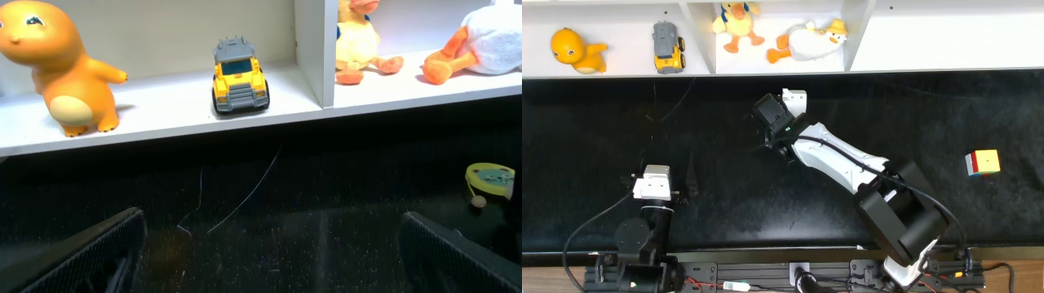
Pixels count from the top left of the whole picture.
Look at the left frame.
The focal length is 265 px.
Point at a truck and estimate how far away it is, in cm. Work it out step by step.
Position in the image: (238, 84)
Edge pixels: (213, 77), (262, 71)
Span in the image = √((262 − 213)² + (77 − 71)²) = 49 px
Real span ≈ 5.4 cm
Distance = focal length × real span ÷ span in the image = 265 × 5.4 ÷ 49 = 29.2 cm
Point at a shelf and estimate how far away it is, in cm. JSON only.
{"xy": [164, 110], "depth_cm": 33.5}
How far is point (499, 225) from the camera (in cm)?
26.0
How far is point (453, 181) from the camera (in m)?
0.317
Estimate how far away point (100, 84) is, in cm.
29.2
